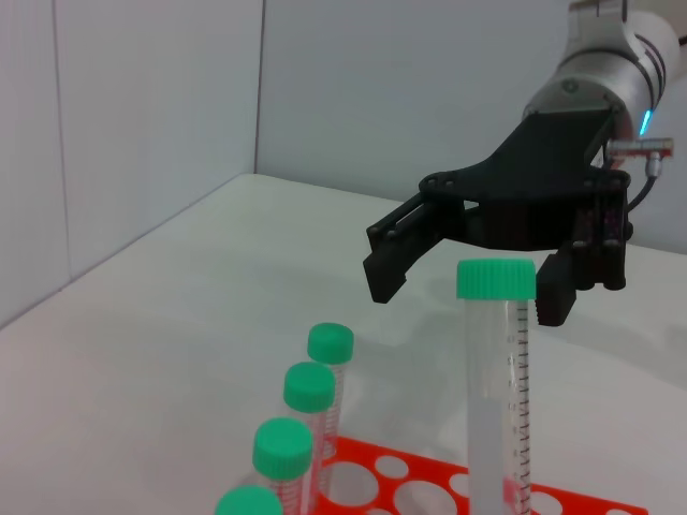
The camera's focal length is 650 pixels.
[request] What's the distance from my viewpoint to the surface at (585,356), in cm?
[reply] 53.9
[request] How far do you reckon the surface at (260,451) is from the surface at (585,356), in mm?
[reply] 389
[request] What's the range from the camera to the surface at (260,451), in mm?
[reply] 225
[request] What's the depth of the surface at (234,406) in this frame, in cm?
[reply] 42.6
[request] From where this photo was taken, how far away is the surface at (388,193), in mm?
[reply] 844
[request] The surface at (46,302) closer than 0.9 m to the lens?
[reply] yes
